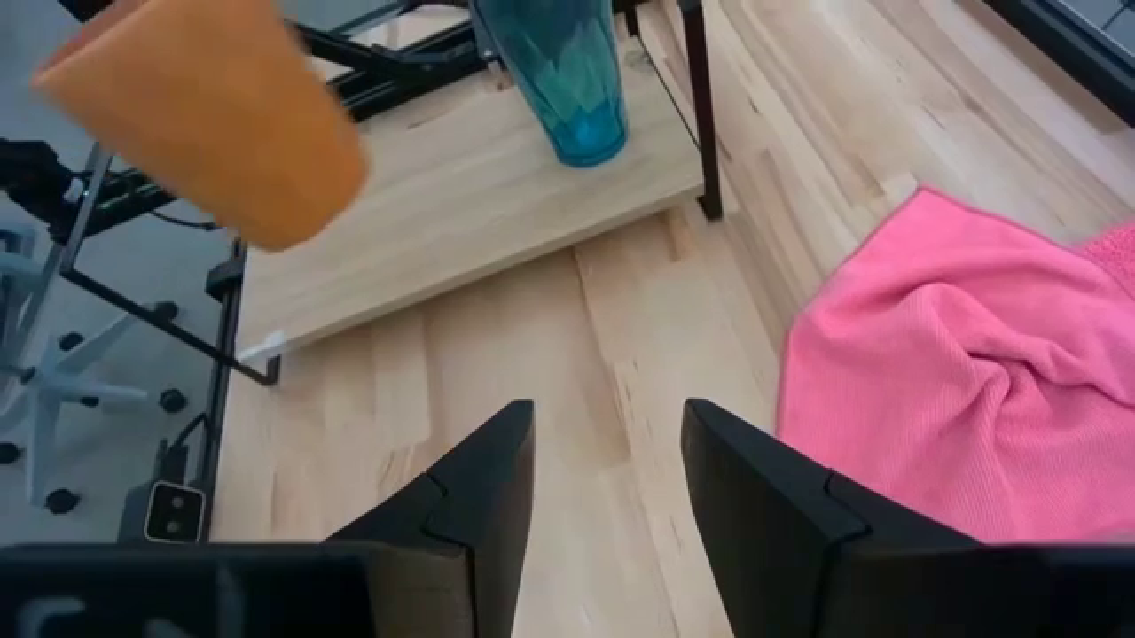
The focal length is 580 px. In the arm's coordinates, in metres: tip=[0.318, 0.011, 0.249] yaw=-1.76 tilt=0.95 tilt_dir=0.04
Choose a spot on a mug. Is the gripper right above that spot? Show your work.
Mug: pixel (204, 114)
Going straight down, the gripper lands at: (722, 590)
Gap right in the picture ≈ -0.138 m
Gap up in the picture ≈ 0.125 m
Picture right, in the arm's axes = (cos(yaw), sin(yaw)) = (cos(-1.76), sin(-1.76)) = (-0.188, -0.982)
Picture up, in the arm's axes = (-sin(yaw), cos(yaw)) = (0.982, -0.188)
Move = gap right · picture right + gap up · picture up = -0.138 · (-0.188, -0.982) + 0.125 · (0.982, -0.188) = (0.149, 0.112) m
Goal = tip + move = (0.318, 0.011) + (0.149, 0.112) = (0.467, 0.123) m
Distance to move = √(0.149² + 0.112²) = 0.186 m
Lined up (within 0.02 m)? 0.186 ≥ 0.02, so no
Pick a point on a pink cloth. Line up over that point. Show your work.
Pink cloth: pixel (967, 390)
Going straight down, the gripper lands at: (722, 590)
Gap right in the picture ≈ 0.142 m
Gap up in the picture ≈ 0.088 m
Picture right, in the arm's axes = (cos(yaw), sin(yaw)) = (cos(-1.76), sin(-1.76)) = (-0.188, -0.982)
Picture up, in the arm's axes = (-sin(yaw), cos(yaw)) = (0.982, -0.188)
Move = gap right · picture right + gap up · picture up = 0.142 · (-0.188, -0.982) + 0.088 · (0.982, -0.188) = (0.060, -0.156) m
Goal = tip + move = (0.318, 0.011) + (0.060, -0.156) = (0.378, -0.145) m
Distance to move = √(0.060² + (-0.156)²) = 0.167 m
Already lined up (within 0.02 m)? 0.167 ≥ 0.02, so no
